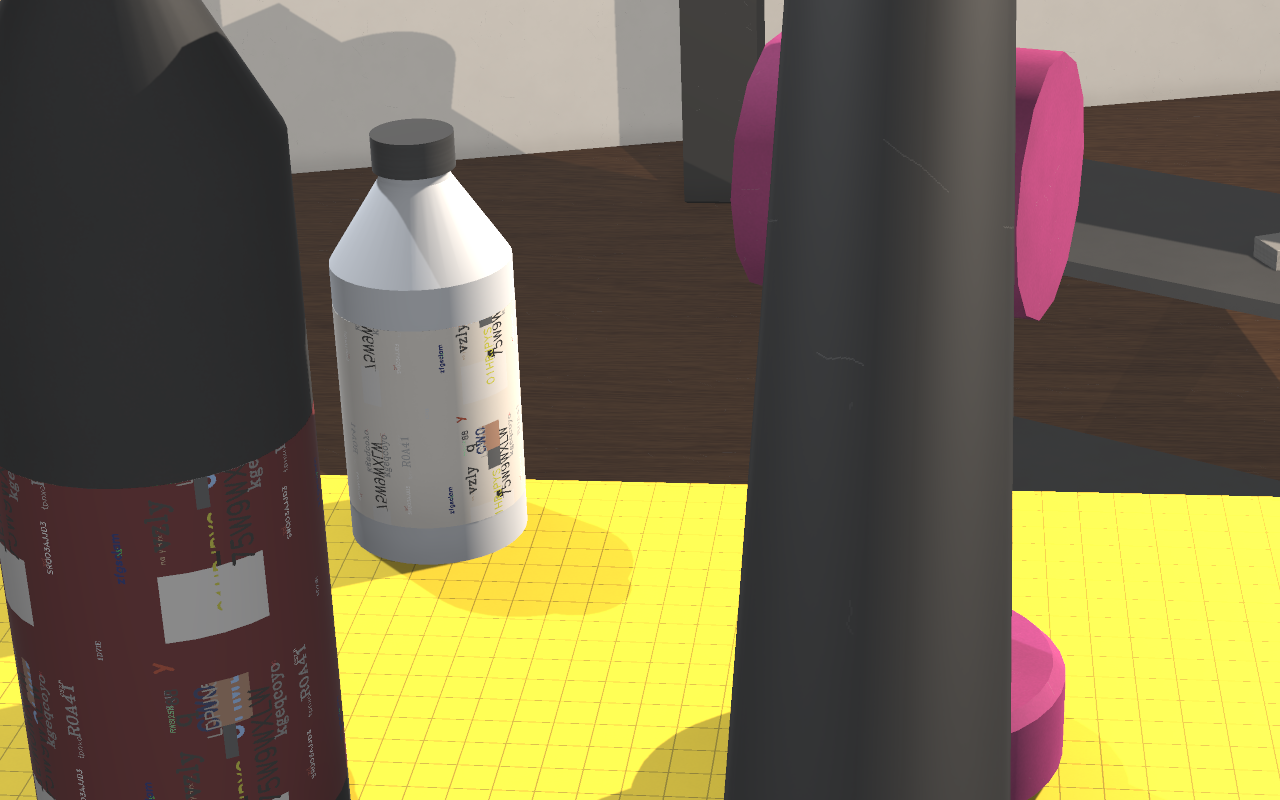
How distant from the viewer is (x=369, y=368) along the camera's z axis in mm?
895

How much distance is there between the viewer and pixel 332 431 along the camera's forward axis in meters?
3.177

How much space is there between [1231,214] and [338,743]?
5.247ft

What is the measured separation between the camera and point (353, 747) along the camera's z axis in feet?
2.652

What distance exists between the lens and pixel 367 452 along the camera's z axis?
0.912 metres

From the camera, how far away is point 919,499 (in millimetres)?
520

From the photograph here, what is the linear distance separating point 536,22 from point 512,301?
10.549ft

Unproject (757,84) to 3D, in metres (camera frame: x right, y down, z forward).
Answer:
(0.033, -0.088, 0.699)

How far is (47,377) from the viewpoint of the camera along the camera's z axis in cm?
62.3

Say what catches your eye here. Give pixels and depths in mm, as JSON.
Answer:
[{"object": "bottle", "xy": [427, 359], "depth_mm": 888}]

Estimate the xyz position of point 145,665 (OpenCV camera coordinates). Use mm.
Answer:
(-129, 69, 654)

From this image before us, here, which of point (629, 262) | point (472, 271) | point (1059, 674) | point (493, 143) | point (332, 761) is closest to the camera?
point (332, 761)

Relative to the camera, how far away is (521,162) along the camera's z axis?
4.116 metres

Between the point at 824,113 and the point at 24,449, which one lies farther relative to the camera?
the point at 24,449

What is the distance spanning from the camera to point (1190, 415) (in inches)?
123.50

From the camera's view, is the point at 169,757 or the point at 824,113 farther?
the point at 169,757

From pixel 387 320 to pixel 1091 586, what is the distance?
0.267 meters

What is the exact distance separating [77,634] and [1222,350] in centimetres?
282.2
